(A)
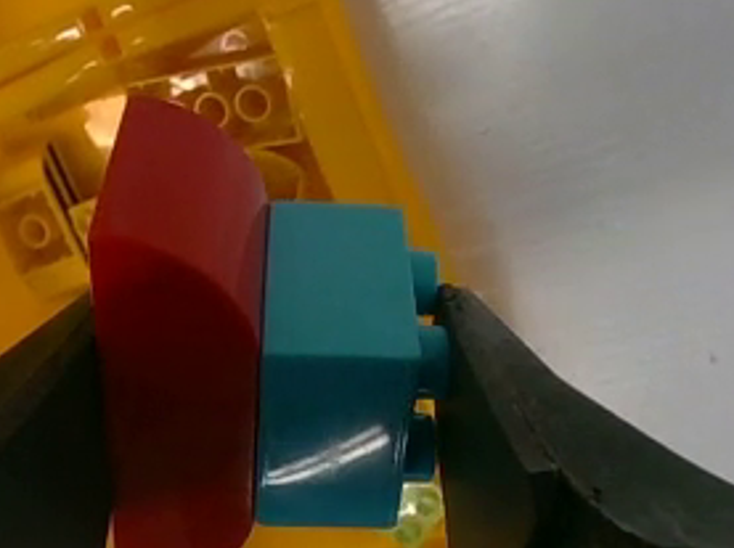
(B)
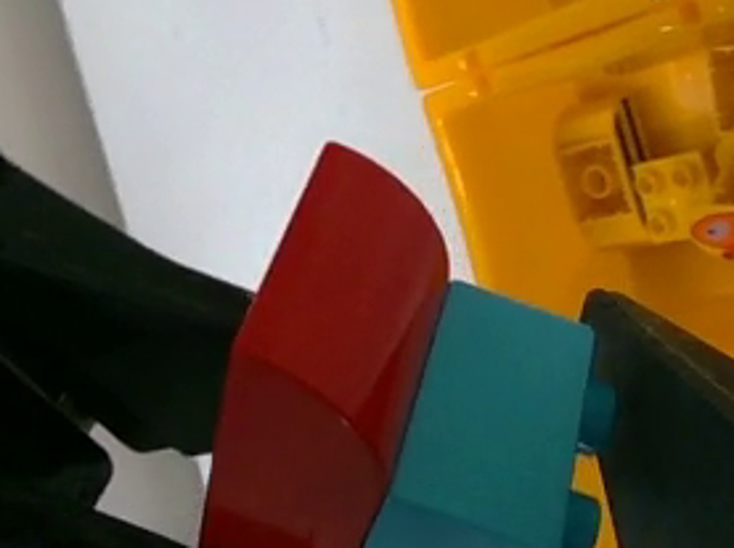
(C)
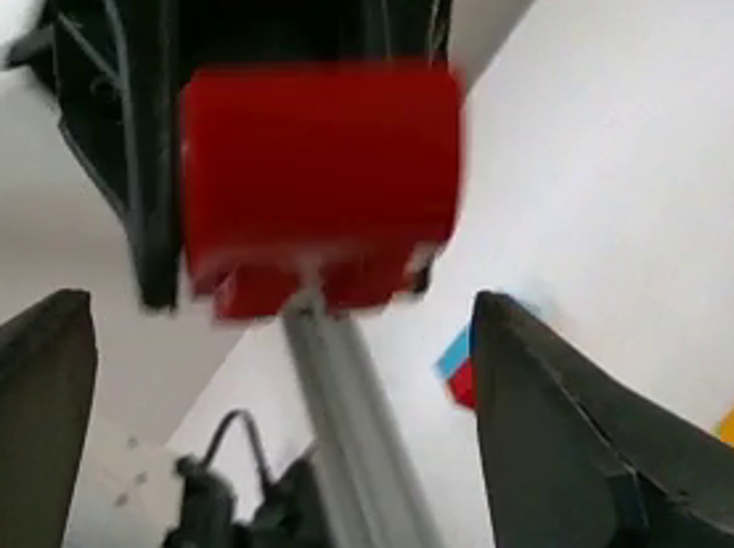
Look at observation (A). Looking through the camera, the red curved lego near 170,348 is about 4.8 in away.
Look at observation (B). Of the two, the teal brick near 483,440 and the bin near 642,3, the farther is the bin.
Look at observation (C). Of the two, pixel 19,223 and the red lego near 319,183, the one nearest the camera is the red lego near 319,183.
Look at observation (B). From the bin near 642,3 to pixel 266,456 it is 9.5 in.
